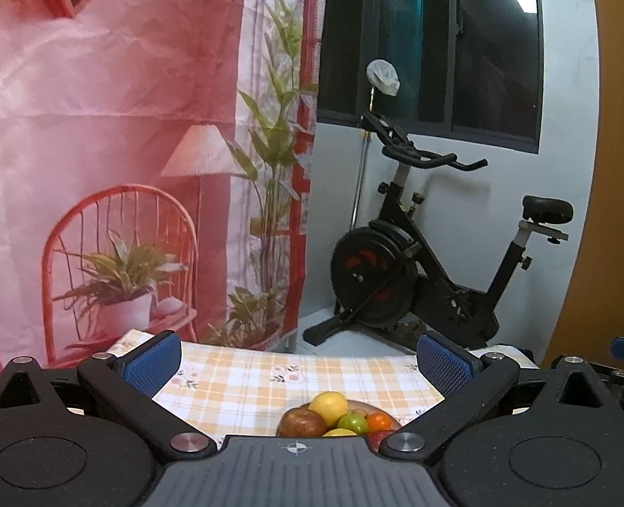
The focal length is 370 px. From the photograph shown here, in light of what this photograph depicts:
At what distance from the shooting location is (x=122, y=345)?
0.663m

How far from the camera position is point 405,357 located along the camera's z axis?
0.750 metres

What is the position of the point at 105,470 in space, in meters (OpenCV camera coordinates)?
(-0.033, 0.035, 0.045)

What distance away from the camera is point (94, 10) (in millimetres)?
476

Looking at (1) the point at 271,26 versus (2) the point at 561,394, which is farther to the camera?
(1) the point at 271,26

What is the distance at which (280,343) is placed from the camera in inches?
52.03

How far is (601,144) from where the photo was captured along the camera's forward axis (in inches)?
27.79

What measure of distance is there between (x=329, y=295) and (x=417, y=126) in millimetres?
1026

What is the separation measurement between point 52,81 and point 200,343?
758 millimetres

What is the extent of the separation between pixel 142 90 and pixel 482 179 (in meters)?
1.421

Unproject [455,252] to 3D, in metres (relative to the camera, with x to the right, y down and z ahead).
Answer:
(0.681, -0.003, 1.655)

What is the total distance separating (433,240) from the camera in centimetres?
173.4

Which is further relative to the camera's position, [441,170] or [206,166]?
[441,170]

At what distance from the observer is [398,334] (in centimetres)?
169.8

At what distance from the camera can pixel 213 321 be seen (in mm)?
1003

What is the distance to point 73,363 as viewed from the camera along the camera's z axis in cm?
63.5

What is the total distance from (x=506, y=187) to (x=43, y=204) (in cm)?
163.4

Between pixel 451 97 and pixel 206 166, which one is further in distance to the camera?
pixel 451 97

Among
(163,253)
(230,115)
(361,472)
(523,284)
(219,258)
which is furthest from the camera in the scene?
(523,284)

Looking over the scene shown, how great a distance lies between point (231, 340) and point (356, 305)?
80.8cm

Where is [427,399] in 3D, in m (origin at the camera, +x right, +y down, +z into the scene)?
(0.210, 0.263, 0.602)

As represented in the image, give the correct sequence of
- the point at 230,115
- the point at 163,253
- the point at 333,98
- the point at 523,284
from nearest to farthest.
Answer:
the point at 163,253, the point at 230,115, the point at 523,284, the point at 333,98

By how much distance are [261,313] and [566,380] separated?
1.132 metres
